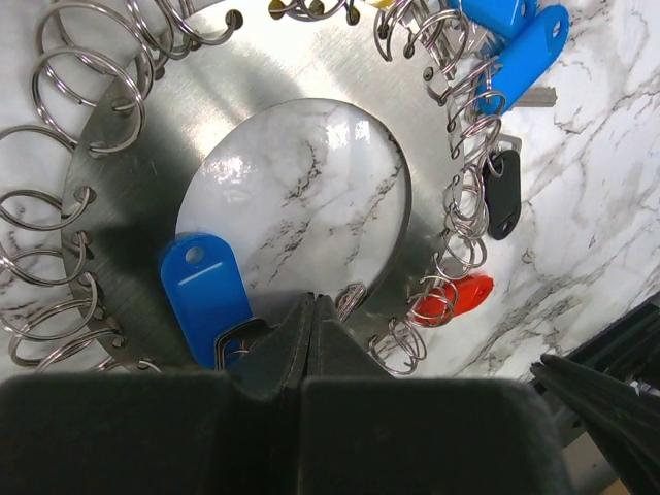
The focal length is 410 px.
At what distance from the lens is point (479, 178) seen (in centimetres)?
17.2

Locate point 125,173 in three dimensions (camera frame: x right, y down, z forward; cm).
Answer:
(-5.2, -2.0, 10.1)

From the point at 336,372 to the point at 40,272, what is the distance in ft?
0.264

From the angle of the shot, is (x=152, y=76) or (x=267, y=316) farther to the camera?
(x=267, y=316)

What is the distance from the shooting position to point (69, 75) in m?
0.088

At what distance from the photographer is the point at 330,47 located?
4.56 inches

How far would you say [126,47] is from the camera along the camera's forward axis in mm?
92

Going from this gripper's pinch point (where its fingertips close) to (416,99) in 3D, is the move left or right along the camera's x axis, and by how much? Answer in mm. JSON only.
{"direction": "right", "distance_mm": 35}

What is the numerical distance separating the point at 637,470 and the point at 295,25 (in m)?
0.216

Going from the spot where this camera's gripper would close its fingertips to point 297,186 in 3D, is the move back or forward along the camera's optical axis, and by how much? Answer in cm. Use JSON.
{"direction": "back", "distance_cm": 2.0}

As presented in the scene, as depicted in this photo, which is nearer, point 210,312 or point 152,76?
point 152,76

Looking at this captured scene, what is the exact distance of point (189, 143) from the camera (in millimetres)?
107

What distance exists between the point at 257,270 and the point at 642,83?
0.743 ft

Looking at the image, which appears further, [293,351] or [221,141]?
[221,141]

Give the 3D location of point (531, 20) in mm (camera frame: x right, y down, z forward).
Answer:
(73, -85, 147)

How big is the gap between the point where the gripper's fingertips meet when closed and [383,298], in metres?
0.036

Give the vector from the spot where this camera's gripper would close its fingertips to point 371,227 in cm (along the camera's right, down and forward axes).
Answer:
(2.1, -2.8, 0.5)

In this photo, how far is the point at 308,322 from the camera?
0.112 m

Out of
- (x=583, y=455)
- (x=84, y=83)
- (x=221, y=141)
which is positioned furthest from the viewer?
(x=583, y=455)

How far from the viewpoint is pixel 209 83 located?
103mm

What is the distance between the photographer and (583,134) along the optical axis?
202 millimetres

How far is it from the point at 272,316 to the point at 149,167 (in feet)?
0.221

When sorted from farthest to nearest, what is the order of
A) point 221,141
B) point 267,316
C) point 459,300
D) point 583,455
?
point 583,455 → point 459,300 → point 267,316 → point 221,141

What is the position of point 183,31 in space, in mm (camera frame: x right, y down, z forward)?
(-36, -53, 96)

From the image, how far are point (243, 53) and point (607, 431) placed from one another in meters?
0.204

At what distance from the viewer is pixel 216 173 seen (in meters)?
0.114

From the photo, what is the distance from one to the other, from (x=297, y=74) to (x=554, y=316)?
0.247 metres
